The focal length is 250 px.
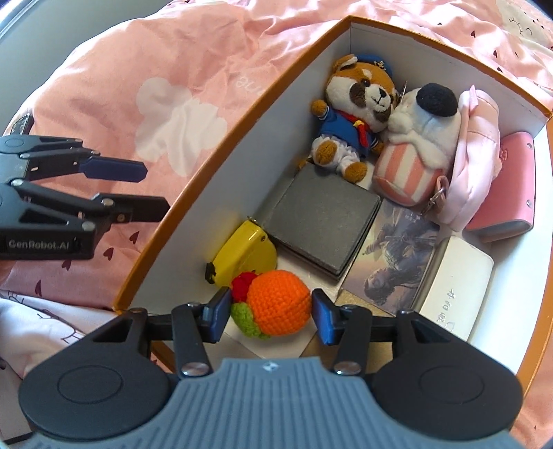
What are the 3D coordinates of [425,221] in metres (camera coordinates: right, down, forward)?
(0.128, -0.009, 0.189)

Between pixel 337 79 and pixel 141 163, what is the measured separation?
182 millimetres

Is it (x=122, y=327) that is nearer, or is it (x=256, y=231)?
(x=122, y=327)

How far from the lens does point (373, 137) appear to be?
0.22 m

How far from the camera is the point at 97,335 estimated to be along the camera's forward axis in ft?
0.20

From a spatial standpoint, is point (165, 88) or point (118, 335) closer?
point (118, 335)

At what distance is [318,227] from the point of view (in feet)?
0.65

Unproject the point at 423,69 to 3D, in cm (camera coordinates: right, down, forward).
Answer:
(14.1, -15.2, 17.4)

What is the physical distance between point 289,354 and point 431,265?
0.14 metres

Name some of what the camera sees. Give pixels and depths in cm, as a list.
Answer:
- yellow tape measure (245, 252): 18.6 cm
- picture card (391, 255): 18.8 cm
- pink pouch (477, 152): 13.9 cm
- white box (456, 280): 16.5 cm
- orange cardboard box (214, 162): 14.0 cm
- raccoon plush (356, 110): 19.4 cm

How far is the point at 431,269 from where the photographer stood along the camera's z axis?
178 mm

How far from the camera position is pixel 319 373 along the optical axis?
5.1cm

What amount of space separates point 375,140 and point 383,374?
220mm

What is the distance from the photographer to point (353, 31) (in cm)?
18.0

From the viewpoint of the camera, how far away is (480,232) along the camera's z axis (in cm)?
18.1

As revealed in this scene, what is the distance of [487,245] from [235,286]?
0.23 metres

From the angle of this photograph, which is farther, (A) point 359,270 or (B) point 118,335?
(A) point 359,270

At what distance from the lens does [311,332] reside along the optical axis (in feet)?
0.66
